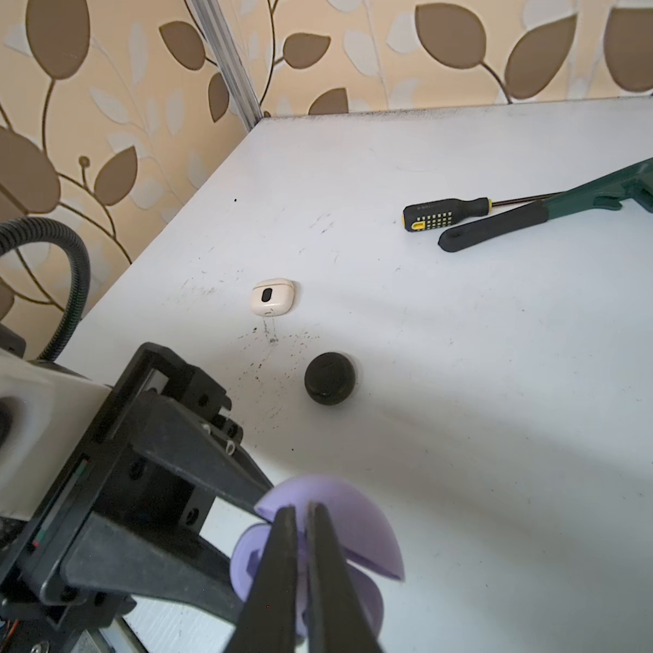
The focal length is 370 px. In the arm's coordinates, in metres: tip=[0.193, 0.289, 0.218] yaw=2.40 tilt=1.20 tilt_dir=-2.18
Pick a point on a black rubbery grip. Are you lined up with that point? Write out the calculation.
Black rubbery grip: pixel (467, 234)
Spot straight below the gripper: (401, 603)
Error right in the picture ≈ 0.126 m
Error up in the picture ≈ 0.292 m
Picture right, in the arm's axes = (cos(yaw), sin(yaw)) = (cos(2.40), sin(2.40)) = (-0.737, 0.675)
Picture up, in the arm's axes = (-sin(yaw), cos(yaw)) = (-0.675, -0.737)
Move = error right × picture right + error up × picture up = 0.126 × (-0.737, 0.675) + 0.292 × (-0.675, -0.737) = (-0.290, -0.130) m
Goal = tip + move = (0.193, 0.289) + (-0.290, -0.130) = (-0.097, 0.159) m
Length of the move = √((-0.290)² + (-0.130)²) = 0.318 m
Lined up (within 0.02 m)? 0.318 ≥ 0.02, so no
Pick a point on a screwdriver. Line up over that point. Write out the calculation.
Screwdriver: pixel (437, 214)
Spot straight below the gripper: (401, 603)
Error right in the picture ≈ 0.104 m
Error up in the picture ≈ 0.325 m
Picture right, in the arm's axes = (cos(yaw), sin(yaw)) = (cos(2.40), sin(2.40)) = (-0.737, 0.675)
Picture up, in the arm's axes = (-sin(yaw), cos(yaw)) = (-0.675, -0.737)
Move = error right × picture right + error up × picture up = 0.104 × (-0.737, 0.675) + 0.325 × (-0.675, -0.737) = (-0.296, -0.169) m
Goal = tip + move = (0.193, 0.289) + (-0.296, -0.169) = (-0.103, 0.120) m
Length of the move = √((-0.296)² + (-0.169)²) = 0.341 m
Lined up before moving (within 0.02 m)? 0.341 ≥ 0.02, so no
